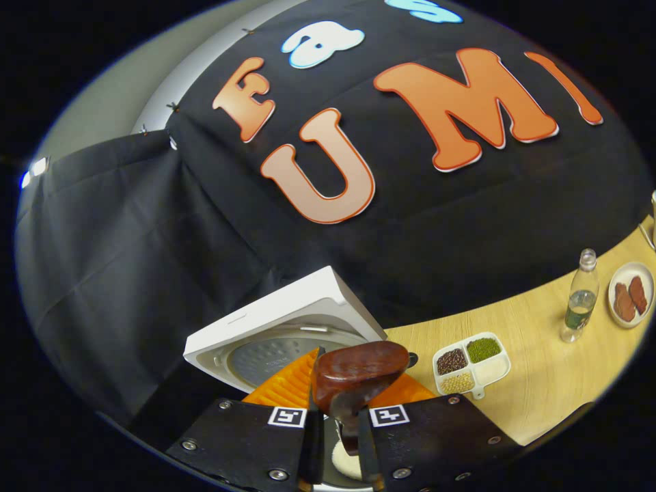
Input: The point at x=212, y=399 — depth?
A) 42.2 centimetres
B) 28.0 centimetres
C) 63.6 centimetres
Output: A
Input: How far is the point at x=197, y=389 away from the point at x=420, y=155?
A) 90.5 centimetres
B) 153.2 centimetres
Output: A
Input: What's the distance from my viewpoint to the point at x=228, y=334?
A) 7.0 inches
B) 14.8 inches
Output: A
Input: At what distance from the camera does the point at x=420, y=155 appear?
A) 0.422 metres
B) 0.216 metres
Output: A
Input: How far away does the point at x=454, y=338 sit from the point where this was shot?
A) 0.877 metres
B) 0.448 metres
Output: B
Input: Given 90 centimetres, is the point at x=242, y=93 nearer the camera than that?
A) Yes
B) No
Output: A
